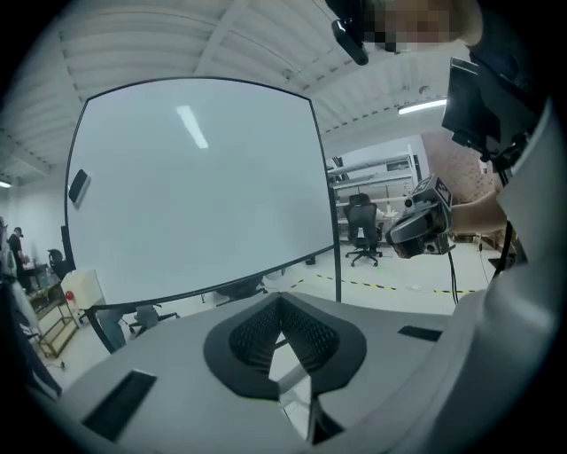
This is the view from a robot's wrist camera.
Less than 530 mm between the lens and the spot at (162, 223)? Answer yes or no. Yes
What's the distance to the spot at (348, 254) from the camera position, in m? Depth: 2.382 m.
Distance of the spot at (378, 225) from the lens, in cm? It's 200.0 cm away.
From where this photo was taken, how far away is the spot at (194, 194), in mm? Looks like 398 mm.
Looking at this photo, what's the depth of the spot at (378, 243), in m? About 2.611 m.
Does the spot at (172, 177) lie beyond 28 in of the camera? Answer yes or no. No
